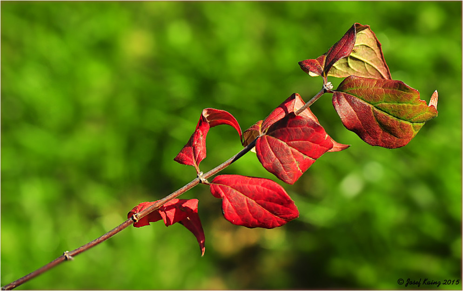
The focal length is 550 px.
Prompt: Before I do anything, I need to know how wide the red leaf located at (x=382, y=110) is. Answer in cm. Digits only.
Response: 2.9

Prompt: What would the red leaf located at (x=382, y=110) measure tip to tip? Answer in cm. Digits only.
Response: 4.5

